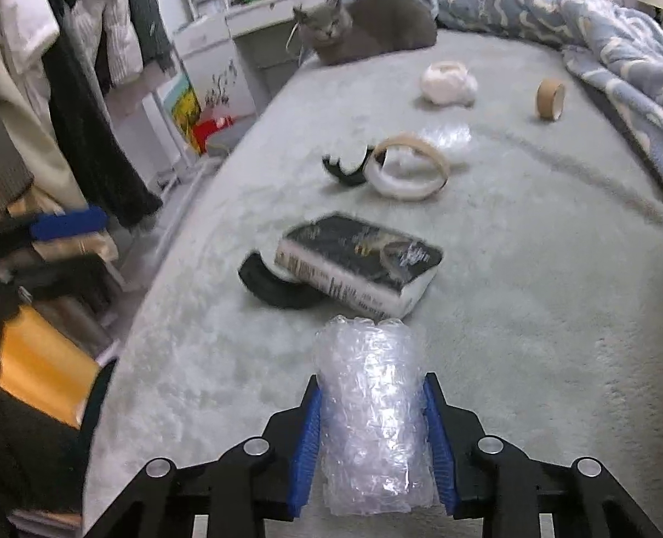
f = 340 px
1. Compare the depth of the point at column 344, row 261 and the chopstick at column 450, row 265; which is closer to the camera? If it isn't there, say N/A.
N/A
2. Where in the image do you see a book, and how far from the camera (in inches)? If it isn't there, say N/A.
column 358, row 260, 6 in
3. Give the pixel coordinates of any bubble wrap. If it isn't there, say N/A.
column 374, row 419
4. How far apart, point to point, are the point at column 472, row 164 and the point at column 563, row 163 in inches? A rough figure will do.
roughly 3 in
